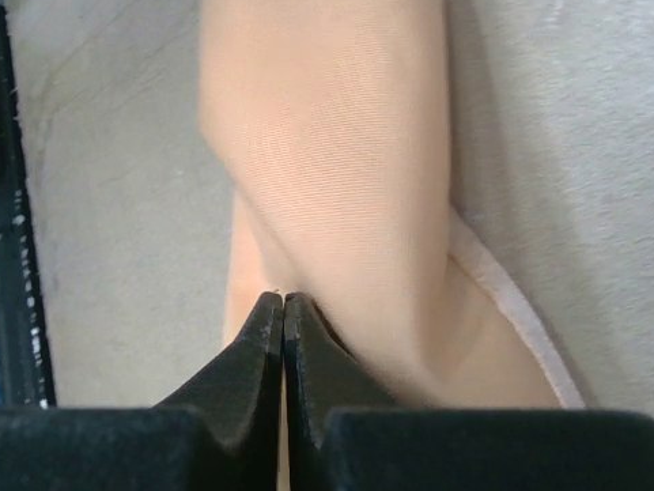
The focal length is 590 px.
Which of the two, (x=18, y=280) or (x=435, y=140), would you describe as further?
(x=18, y=280)

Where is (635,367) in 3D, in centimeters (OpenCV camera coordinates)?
(5.7, 2.3, 11.3)

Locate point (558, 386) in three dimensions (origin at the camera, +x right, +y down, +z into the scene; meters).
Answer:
(0.046, 0.028, 0.120)

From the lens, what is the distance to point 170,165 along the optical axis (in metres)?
0.227

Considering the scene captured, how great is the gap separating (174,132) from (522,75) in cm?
13.9

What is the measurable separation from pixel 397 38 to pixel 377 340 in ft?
0.216

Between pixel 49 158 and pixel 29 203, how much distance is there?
0.131ft

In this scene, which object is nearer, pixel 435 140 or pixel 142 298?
pixel 435 140

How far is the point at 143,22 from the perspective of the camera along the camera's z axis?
249 millimetres

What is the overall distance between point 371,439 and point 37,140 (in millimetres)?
344

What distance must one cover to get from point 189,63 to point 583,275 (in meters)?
0.163

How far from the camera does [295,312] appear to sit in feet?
0.413

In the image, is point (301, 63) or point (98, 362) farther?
point (98, 362)

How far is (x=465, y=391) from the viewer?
118 mm

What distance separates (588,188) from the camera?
0.121 metres

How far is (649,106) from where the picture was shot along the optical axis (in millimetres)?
114

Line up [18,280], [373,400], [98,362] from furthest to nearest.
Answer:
1. [18,280]
2. [98,362]
3. [373,400]

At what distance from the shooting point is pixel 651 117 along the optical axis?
4.47 inches

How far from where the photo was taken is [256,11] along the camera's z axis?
0.476 ft

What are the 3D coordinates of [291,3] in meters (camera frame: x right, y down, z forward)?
(-0.009, -0.058, 0.140)

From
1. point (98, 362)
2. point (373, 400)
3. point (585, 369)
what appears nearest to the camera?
point (373, 400)

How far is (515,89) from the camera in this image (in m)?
0.132

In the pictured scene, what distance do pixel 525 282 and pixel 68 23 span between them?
0.931 feet
